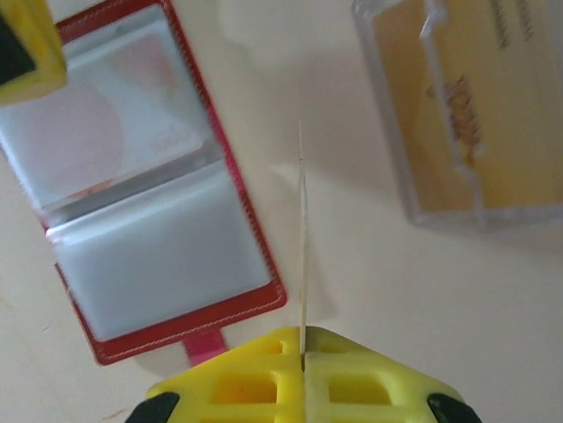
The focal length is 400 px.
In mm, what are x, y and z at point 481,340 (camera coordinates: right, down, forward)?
(98, 63, 193)

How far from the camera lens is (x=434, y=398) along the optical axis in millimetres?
61

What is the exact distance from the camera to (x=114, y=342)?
205 millimetres

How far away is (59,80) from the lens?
0.151 m

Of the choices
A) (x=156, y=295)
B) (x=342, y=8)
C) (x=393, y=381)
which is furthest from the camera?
(x=156, y=295)

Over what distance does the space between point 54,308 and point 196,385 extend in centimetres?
18.3

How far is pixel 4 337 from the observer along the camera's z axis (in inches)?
8.72

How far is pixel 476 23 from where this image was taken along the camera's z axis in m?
0.131

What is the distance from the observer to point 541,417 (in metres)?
0.198

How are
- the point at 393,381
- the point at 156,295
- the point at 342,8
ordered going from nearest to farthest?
the point at 393,381
the point at 342,8
the point at 156,295

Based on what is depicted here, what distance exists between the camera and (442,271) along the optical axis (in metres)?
0.189

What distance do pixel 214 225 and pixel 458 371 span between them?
140 mm

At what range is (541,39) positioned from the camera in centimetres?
11.8

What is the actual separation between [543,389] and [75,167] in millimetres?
248

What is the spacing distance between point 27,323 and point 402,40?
0.232 meters

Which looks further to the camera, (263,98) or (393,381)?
(263,98)

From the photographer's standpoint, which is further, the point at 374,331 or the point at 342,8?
the point at 374,331

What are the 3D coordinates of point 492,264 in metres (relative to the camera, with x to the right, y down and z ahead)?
(0.100, 0.025, 0.186)

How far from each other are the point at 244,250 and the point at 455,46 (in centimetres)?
12.2

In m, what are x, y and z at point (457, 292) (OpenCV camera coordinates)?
(0.085, 0.039, 0.190)

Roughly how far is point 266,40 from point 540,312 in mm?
181

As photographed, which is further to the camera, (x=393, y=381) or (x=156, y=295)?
(x=156, y=295)

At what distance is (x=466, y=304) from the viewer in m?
0.191
